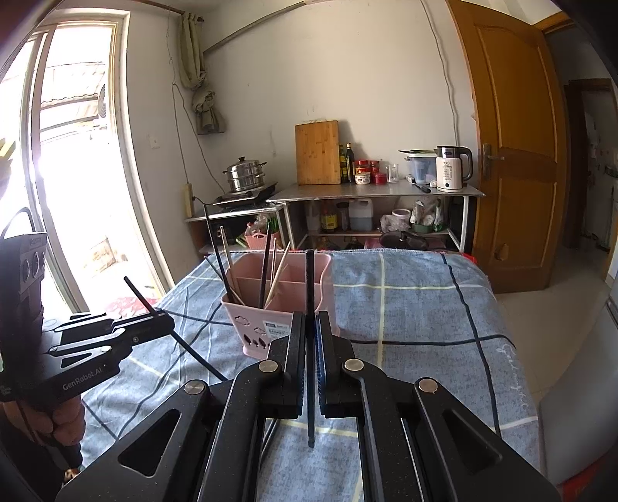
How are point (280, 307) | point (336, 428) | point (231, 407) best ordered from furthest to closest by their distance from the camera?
point (280, 307), point (336, 428), point (231, 407)

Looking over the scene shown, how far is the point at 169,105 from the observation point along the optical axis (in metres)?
1.155

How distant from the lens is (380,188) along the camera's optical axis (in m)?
1.257

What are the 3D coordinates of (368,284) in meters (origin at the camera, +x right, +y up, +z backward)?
(0.127, -0.053, -0.482)

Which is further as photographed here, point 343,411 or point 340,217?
point 340,217

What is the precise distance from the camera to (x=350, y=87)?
1256 mm

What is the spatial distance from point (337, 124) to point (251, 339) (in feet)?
4.781

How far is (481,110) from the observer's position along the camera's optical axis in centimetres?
81.9

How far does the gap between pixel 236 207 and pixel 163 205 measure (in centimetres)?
49.1

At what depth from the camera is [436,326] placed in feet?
1.100

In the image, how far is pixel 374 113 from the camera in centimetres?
130.1

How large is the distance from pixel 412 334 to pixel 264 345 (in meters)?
0.230

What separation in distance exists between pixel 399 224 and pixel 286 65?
138.2 cm

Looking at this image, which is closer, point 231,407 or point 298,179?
point 231,407

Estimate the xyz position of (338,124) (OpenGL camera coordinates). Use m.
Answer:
(0.211, 0.904, -1.403)

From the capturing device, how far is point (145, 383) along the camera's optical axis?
11.72 inches

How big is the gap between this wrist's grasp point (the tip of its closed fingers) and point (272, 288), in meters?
0.189

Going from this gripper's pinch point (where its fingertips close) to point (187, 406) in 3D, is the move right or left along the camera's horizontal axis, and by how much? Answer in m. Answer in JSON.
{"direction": "left", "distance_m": 0.037}

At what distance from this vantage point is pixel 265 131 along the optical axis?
5.068 ft

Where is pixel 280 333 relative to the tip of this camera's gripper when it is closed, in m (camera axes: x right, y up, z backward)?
(-0.037, -0.060, -0.171)

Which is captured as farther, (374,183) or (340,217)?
(340,217)

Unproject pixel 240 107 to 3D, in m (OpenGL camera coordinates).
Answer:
(-0.510, 1.146, -1.484)

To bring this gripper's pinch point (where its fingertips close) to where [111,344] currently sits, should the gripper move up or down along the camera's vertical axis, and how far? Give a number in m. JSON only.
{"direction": "down", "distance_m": 0.019}

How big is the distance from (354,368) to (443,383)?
263 millimetres

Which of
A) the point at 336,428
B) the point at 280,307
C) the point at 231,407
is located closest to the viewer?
the point at 231,407

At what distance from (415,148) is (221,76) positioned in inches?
61.43

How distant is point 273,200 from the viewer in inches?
50.55
